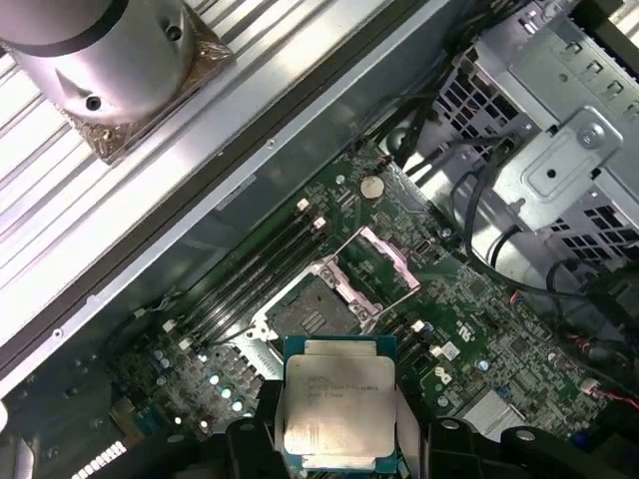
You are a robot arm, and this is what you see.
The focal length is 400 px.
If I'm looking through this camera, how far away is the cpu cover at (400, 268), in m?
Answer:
0.334 metres
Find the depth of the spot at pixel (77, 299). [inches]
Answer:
7.4 inches
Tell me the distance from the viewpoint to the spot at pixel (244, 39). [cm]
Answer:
38.0 centimetres
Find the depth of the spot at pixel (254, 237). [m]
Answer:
0.340 metres
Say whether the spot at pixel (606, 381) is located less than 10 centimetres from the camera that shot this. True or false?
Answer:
false
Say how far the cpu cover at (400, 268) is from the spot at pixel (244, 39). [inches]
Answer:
10.4 inches
